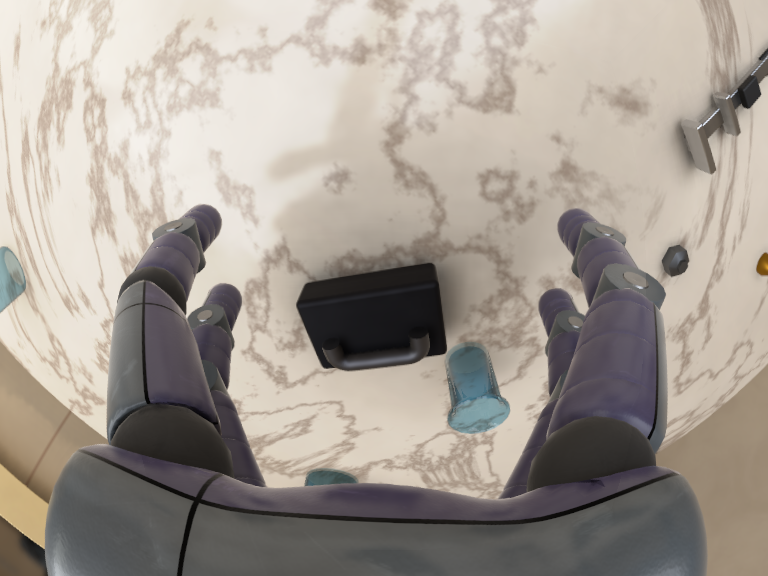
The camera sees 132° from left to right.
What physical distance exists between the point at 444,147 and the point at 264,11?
0.433ft

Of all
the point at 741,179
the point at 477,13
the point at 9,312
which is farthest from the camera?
the point at 9,312

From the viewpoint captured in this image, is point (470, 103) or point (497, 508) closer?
point (497, 508)

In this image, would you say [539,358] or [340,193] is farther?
[539,358]

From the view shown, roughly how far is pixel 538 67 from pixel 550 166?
0.061 m

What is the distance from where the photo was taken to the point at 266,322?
246 millimetres

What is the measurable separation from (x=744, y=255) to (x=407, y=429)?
39.8cm

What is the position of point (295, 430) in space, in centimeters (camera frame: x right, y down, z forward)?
(-9.4, 15.1, 32.4)

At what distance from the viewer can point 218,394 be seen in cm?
10.2

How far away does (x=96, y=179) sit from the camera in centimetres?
18.1

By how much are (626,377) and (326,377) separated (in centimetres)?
25.4

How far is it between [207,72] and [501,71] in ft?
0.555

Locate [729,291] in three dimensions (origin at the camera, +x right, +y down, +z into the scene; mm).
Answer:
(361, 4, 215)

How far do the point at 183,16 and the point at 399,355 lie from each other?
0.257 meters

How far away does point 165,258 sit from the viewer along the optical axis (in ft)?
0.297

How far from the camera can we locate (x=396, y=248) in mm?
210

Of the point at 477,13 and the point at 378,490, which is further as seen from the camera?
the point at 477,13

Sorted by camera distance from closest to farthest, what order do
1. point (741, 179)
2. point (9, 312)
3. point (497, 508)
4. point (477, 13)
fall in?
1. point (497, 508)
2. point (477, 13)
3. point (741, 179)
4. point (9, 312)

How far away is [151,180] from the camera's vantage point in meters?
0.185

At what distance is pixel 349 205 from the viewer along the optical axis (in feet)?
0.642

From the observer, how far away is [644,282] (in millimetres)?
75

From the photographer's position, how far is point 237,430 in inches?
3.68

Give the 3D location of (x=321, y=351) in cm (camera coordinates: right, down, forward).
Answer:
(-4.2, 4.3, 22.1)
